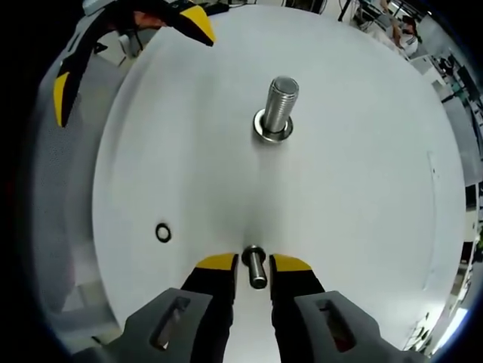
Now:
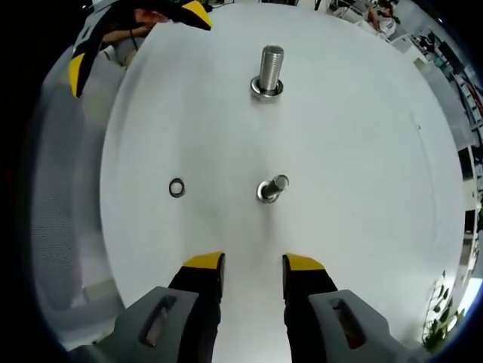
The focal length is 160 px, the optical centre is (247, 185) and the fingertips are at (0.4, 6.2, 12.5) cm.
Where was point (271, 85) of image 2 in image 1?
[277, 127]
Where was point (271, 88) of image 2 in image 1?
[277, 130]
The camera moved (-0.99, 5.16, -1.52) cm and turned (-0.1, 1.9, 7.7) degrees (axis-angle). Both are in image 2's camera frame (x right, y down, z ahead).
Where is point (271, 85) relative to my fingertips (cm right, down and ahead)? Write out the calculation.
In image 1: (277, 127)
Lens distortion: too large to triangulate
Estimated depth ≈ 13.9 cm
Right of the camera ≈ 2.4 cm
Down from the camera ≈ -10.2 cm
Offset = (right, down, depth) − fingertips = (2.4, -10.2, 13.9) − (0.4, 6.2, 12.5) = (2.0, -16.4, 1.4) cm
Would the fingertips close on that exact spot? no
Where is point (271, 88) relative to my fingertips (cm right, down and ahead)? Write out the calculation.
In image 1: (277, 130)
Lens distortion: too large to triangulate
Estimated depth ≈ 14.4 cm
Right of the camera ≈ 2.5 cm
Down from the camera ≈ -10.0 cm
Offset = (right, down, depth) − fingertips = (2.5, -10.0, 14.4) − (0.4, 6.2, 12.5) = (2.1, -16.2, 1.9) cm
Would the fingertips close on that exact spot? no
